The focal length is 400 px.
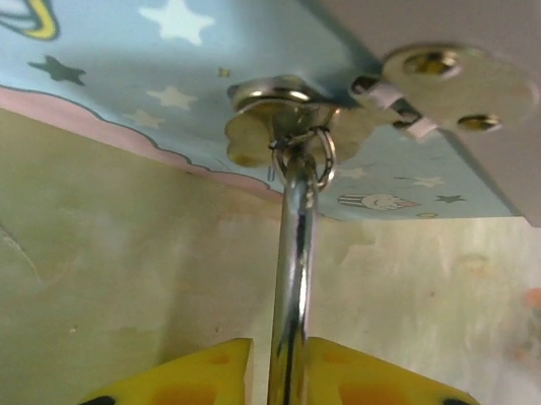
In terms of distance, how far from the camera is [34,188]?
0.069 metres

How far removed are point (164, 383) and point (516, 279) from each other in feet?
1.241

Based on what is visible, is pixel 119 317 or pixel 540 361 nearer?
pixel 119 317

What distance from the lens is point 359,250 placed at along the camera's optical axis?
15.1cm

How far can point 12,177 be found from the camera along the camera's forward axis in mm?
67

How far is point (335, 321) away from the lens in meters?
0.137

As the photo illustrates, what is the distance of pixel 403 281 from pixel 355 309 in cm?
4.3

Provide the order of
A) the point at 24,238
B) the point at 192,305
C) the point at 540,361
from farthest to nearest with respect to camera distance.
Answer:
the point at 540,361 → the point at 192,305 → the point at 24,238

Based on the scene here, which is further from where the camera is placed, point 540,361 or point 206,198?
point 540,361

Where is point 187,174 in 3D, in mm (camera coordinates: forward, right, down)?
(94, -20, -7)

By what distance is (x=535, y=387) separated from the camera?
0.405 metres

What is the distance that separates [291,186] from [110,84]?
0.033m

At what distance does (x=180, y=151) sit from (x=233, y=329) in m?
0.048

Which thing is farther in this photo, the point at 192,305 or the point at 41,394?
the point at 192,305

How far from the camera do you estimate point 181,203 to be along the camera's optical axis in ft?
0.303

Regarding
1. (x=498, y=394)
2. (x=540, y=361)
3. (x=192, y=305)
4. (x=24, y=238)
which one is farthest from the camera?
(x=540, y=361)

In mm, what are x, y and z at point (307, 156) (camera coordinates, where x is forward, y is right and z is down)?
(69, 6, -8)

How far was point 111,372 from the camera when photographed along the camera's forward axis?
3.06 inches

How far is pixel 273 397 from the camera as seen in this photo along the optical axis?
2.87 inches

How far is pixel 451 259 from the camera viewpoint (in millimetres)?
229

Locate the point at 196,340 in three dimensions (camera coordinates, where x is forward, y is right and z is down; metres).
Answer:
(0.094, -0.018, 0.033)

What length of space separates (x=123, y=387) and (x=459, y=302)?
220 millimetres
